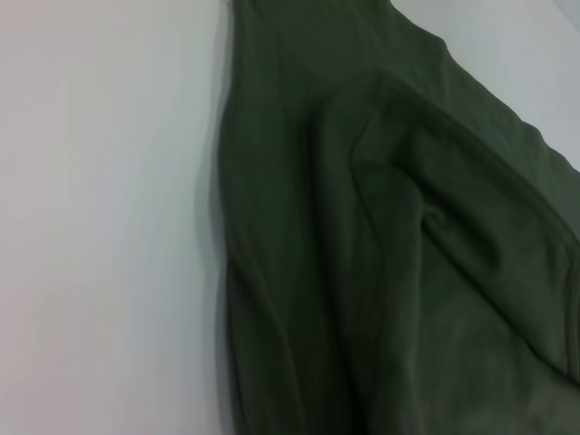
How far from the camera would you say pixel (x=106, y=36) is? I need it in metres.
0.229 m
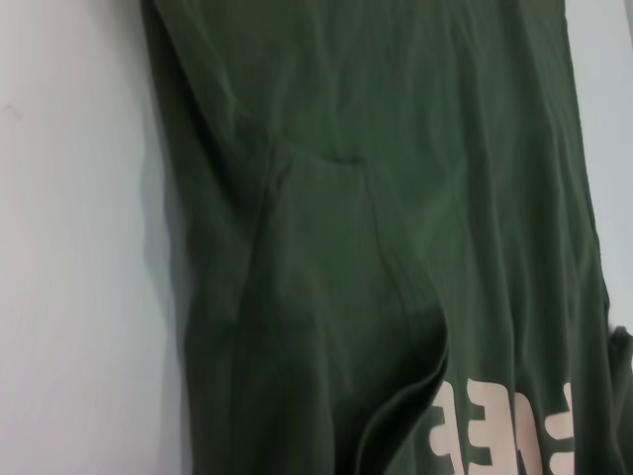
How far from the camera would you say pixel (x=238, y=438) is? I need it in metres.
0.182 m
